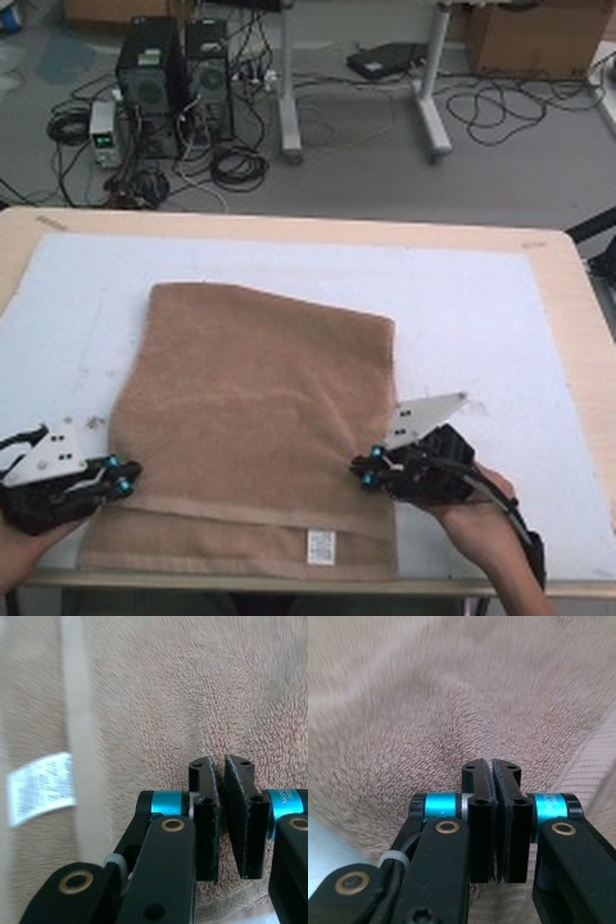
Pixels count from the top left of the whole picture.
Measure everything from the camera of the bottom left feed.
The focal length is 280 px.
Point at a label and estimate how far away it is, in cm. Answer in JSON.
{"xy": [40, 785], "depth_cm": 15.0}
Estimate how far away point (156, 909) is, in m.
0.049
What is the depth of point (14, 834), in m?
0.140
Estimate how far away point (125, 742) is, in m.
0.164
